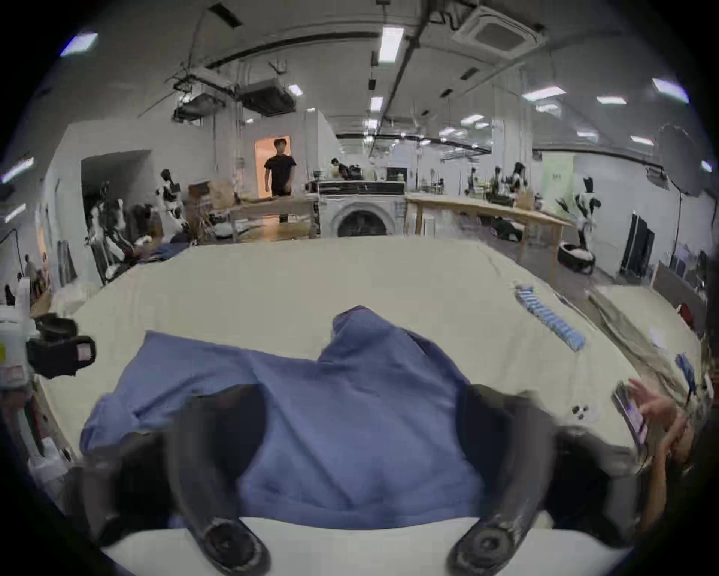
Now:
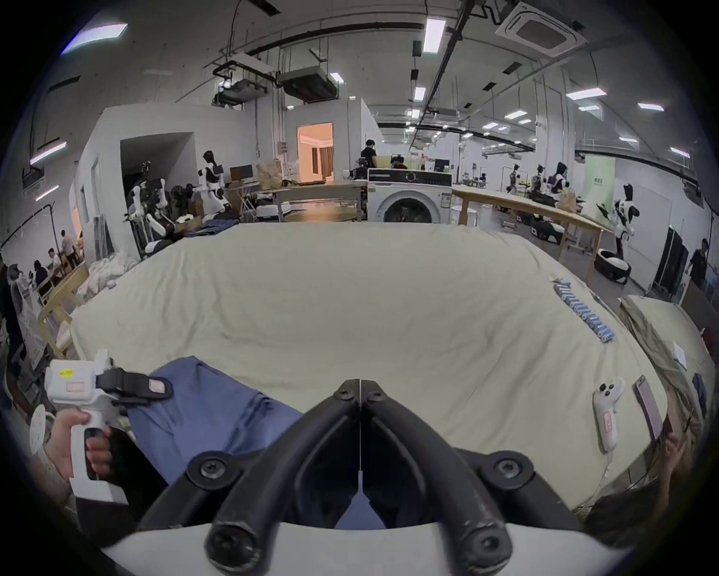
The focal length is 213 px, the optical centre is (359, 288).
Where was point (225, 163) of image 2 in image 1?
[183, 181]
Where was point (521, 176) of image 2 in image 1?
[479, 179]
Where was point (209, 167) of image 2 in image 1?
[166, 185]
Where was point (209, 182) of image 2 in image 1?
[167, 201]
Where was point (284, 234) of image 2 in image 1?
[231, 258]
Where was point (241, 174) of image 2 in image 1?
[199, 192]
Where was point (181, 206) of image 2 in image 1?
[140, 226]
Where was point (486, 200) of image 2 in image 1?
[443, 205]
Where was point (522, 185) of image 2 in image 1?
[480, 187]
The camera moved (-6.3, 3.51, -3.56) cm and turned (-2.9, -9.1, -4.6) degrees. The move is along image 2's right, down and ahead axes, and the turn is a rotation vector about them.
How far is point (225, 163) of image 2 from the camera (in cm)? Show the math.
Match in image 1: (183, 181)
Lens distortion: too large to triangulate
Estimated depth ≈ 405.1 cm
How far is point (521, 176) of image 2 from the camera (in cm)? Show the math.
Match in image 1: (479, 179)
Lens distortion: too large to triangulate
Estimated depth ≈ 434.7 cm
